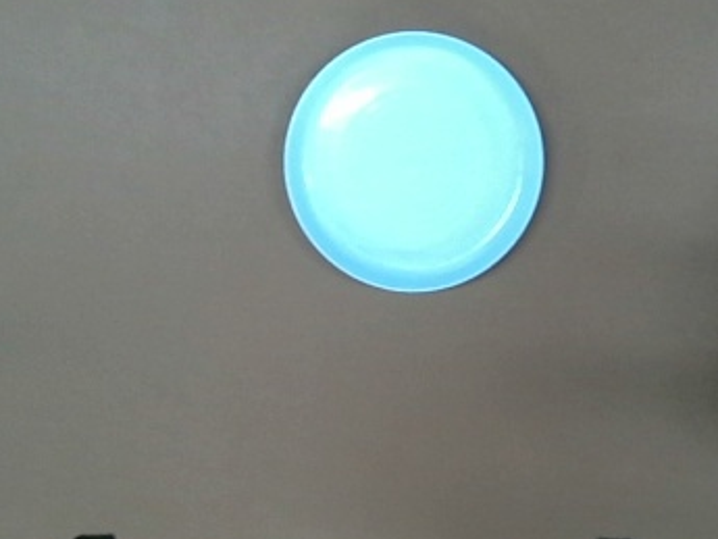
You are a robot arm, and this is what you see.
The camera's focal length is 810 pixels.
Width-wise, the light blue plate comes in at 18.5 cm.
